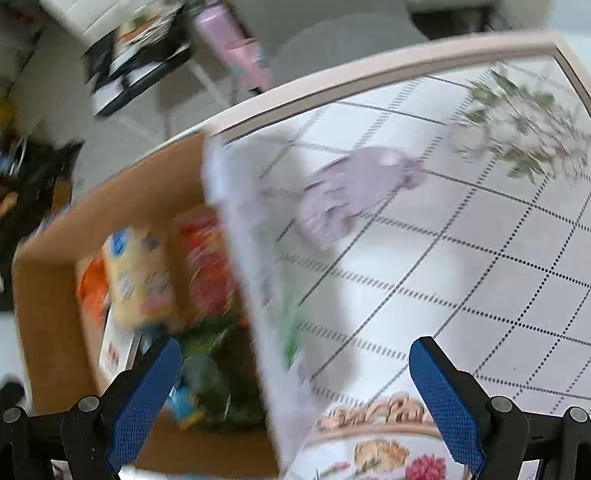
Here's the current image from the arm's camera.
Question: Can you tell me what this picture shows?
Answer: A gripper with two fingers is held over a table with a patterned white cover, where a crumpled cloth lies beside an open cardboard box of packaged items.

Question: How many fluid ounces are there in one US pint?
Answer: 16 fluid ounces

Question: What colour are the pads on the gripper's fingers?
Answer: Blue

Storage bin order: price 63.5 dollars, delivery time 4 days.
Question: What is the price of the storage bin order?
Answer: The storage bin order is priced at 63.5 dollars.

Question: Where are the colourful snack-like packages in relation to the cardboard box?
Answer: The colourful packages are inside the cardboard box.

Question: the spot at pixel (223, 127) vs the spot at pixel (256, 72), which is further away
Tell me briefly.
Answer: The spot at pixel (256, 72) is farther.

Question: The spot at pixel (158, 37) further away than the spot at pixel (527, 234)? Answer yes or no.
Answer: Yes.

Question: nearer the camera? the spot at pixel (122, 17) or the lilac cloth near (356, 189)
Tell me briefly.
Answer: That's the lilac cloth near (356, 189).

